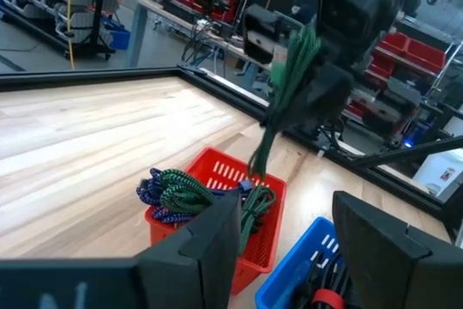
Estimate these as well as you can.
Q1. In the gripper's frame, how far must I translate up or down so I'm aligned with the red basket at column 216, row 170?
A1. 0.079 m down.

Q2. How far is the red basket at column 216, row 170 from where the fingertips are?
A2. 0.248 m.

